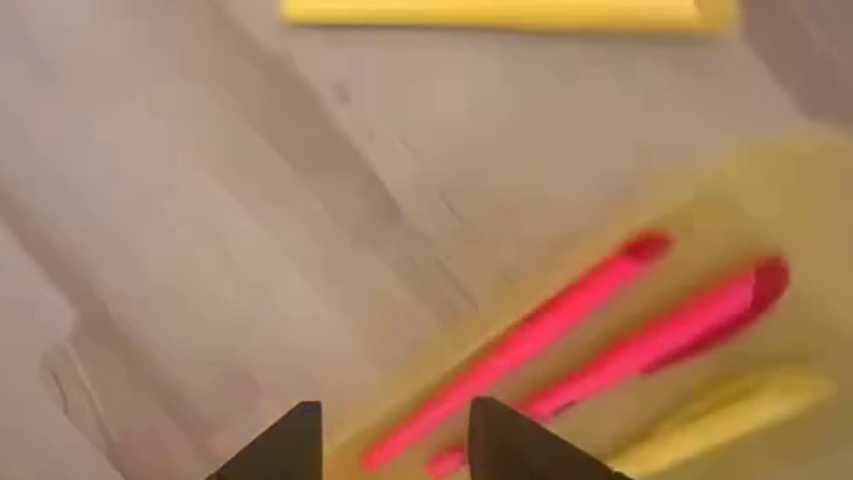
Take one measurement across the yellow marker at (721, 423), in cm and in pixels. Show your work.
Real size ≈ 1.8 cm
Edge pixels: (709, 393), (729, 441)
Size in pixels = √((729 − 709)² + (441 − 393)²) = 52 px
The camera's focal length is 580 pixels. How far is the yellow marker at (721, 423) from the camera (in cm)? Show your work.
Depth = focal length × real size ÷ size in pixels = 580 × 1.8 ÷ 52 = 20.1 cm
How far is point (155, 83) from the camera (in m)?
0.219
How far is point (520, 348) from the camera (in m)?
0.206
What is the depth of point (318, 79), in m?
0.203
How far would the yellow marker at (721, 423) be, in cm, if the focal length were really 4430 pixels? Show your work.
Depth = focal length × real size ÷ size in pixels = 4430 × 1.8 ÷ 52 = 153.3 cm
